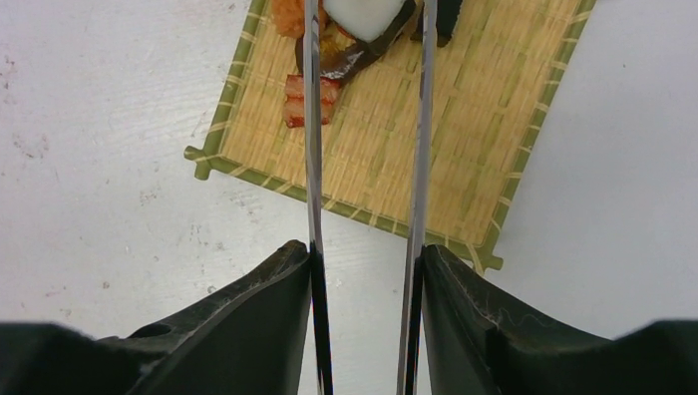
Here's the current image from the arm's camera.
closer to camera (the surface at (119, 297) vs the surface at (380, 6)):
the surface at (380, 6)
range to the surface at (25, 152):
32 cm
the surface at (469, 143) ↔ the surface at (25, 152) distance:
31 cm
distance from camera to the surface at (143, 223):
32 cm
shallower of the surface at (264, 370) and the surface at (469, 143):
the surface at (264, 370)
